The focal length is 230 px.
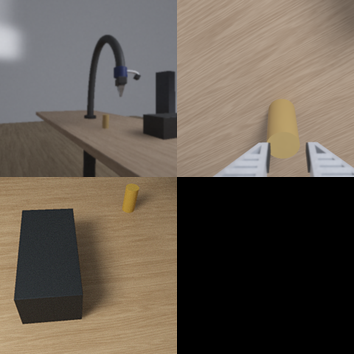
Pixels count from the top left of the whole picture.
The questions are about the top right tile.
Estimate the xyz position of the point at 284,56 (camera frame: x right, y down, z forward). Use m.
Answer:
(0.022, -0.036, 0.262)

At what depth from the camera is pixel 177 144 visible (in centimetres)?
32.2

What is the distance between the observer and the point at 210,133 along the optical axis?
31.2 cm

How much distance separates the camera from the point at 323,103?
28.6cm

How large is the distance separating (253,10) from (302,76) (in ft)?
0.301

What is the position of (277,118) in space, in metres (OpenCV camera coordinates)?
(0.013, 0.032, 0.248)

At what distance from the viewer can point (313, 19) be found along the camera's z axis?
0.794ft

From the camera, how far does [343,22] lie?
0.793 ft

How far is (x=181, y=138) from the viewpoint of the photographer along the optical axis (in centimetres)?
31.7

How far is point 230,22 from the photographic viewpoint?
248 mm

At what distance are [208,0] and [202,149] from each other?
0.640 feet

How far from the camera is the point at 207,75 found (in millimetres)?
276

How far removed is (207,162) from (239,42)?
18.2 centimetres

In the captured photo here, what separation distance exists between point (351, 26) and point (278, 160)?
205 mm
